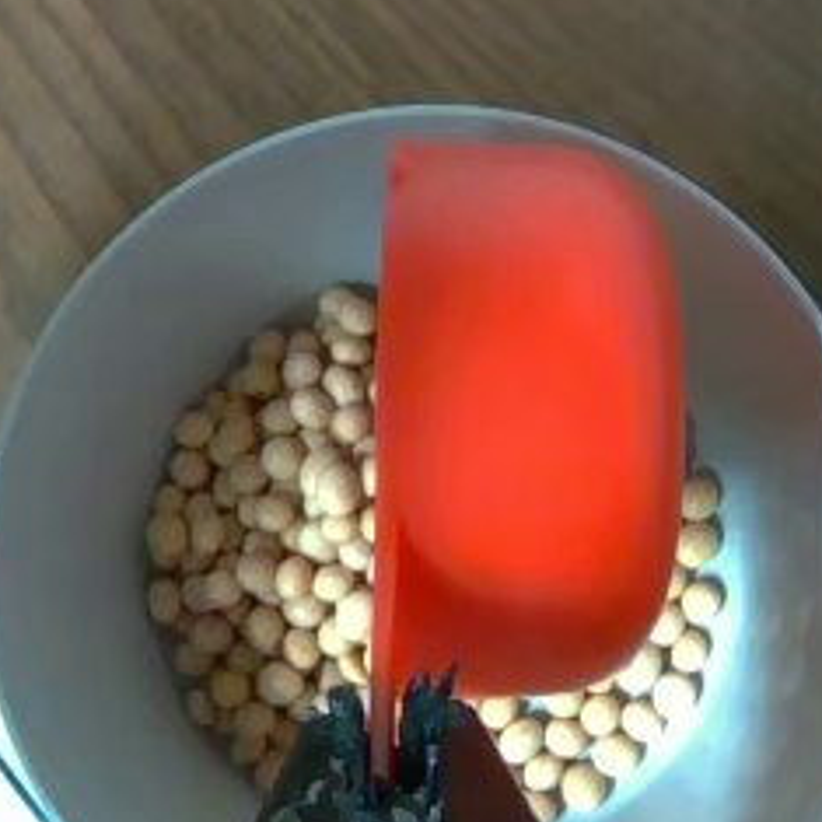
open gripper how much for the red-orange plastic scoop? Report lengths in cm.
2.9
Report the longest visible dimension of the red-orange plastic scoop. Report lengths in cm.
5.5
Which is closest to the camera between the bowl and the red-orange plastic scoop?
red-orange plastic scoop
